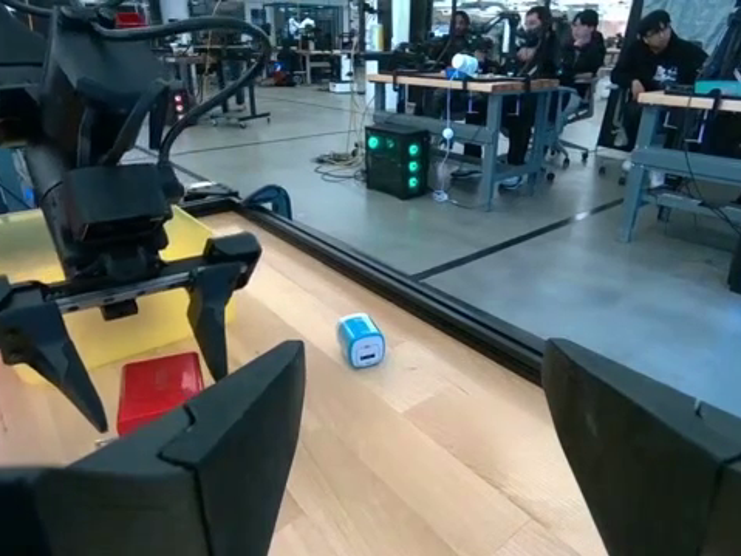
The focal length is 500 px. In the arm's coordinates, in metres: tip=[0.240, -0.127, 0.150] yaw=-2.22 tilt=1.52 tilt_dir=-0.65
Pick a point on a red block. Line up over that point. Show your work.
Red block: at (160, 380)
Going straight down, the gripper lands: below the image
Error right in the image ≈ -0.136 m
Error up in the image ≈ 0.140 m
Image right, in the arm's axes = (cos(yaw), sin(yaw)) = (cos(-2.22), sin(-2.22)) = (-0.605, -0.797)
Image up, in the arm's axes = (-sin(yaw), cos(yaw)) = (0.797, -0.605)
Move = error right * image right + error up * image up = -0.136 * (-0.605, -0.797) + 0.140 * (0.797, -0.605) = (0.194, 0.024) m
New position = tip + move = (0.240, -0.127) + (0.194, 0.024) = (0.434, -0.103) m
Length of the move = sqrt(0.194^2 + 0.024^2) = 0.195 m
Lined up already (within 0.02 m)? 0.195 >= 0.02, so no
